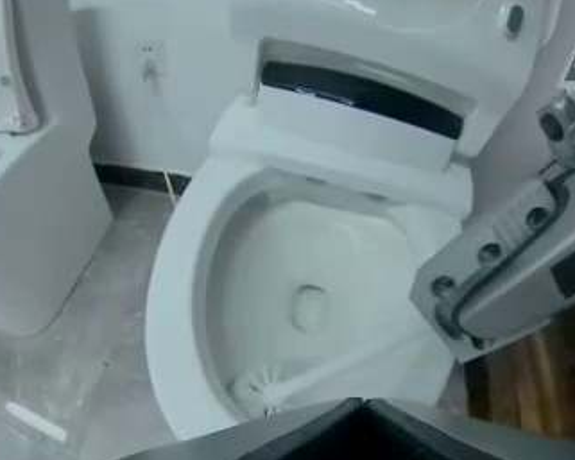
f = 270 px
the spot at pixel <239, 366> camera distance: 318 millimeters
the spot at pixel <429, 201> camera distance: 373 millimeters
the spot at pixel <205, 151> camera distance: 785 millimeters
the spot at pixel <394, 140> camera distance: 362 millimeters
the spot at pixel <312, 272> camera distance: 535 millimeters
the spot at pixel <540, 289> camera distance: 84 millimeters
